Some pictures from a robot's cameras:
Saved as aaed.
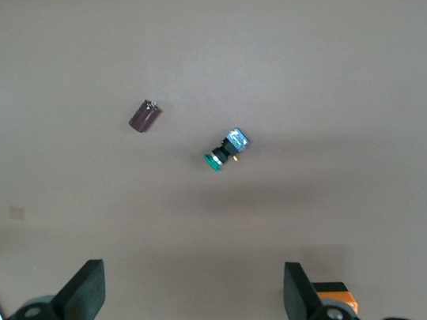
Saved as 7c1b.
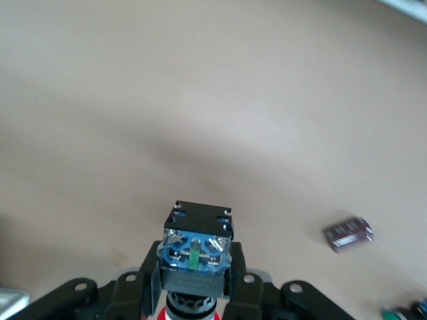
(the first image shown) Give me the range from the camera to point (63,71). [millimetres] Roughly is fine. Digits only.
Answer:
538
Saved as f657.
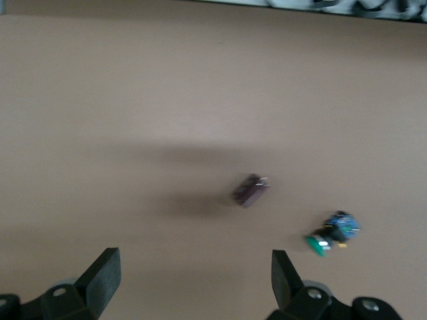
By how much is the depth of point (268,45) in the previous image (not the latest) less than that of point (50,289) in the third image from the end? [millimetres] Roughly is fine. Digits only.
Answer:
267
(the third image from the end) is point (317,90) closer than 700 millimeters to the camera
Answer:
Yes.
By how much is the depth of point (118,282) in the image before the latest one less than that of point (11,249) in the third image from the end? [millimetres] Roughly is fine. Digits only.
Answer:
488
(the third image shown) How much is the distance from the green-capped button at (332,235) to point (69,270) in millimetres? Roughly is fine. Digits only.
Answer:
433
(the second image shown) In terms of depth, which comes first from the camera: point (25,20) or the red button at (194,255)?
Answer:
red button at (194,255)
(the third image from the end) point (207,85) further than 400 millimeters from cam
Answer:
Yes.
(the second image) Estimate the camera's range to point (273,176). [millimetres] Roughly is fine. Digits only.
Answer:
361
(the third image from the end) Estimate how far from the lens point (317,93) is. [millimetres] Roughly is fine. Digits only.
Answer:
517
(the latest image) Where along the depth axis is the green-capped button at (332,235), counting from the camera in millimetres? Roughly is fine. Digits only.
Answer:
413
